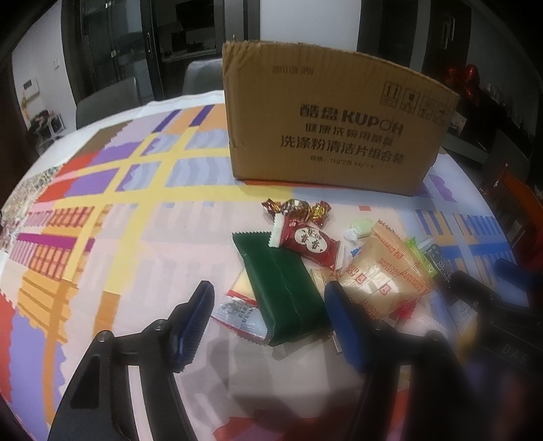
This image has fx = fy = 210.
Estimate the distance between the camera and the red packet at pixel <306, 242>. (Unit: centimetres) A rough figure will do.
About 16 cm.

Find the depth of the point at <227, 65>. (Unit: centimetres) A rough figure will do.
13 cm or so.

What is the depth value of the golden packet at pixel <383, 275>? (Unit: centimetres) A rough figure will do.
I'd say 11 cm.

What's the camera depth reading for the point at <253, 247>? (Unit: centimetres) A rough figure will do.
About 15 cm.

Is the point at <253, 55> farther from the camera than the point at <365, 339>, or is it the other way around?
The point at <253, 55> is farther.

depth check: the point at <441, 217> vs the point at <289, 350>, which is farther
The point at <441, 217> is the farther one.

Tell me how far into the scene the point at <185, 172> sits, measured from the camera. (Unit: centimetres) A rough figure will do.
Roughly 25 cm from the viewpoint.

